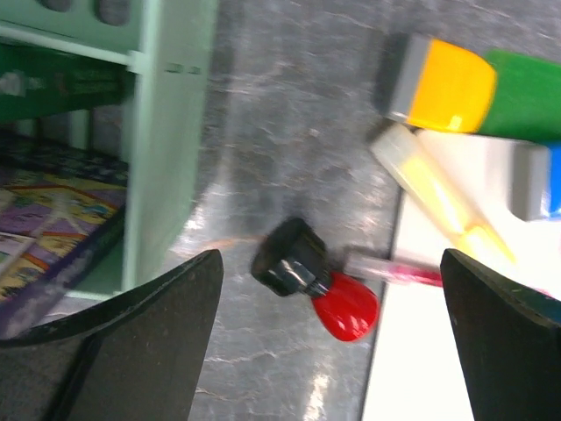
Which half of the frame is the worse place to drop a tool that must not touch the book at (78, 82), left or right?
Left
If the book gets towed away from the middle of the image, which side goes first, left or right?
Left
